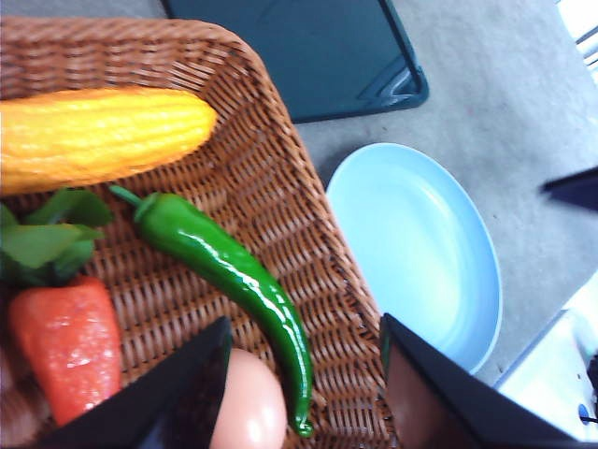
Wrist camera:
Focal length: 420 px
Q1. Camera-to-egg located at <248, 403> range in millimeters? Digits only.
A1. 218

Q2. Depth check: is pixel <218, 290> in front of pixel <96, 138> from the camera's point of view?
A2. no

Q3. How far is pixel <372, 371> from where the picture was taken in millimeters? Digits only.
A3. 258

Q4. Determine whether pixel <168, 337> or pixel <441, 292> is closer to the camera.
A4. pixel <168, 337>

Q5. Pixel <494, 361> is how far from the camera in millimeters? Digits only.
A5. 398

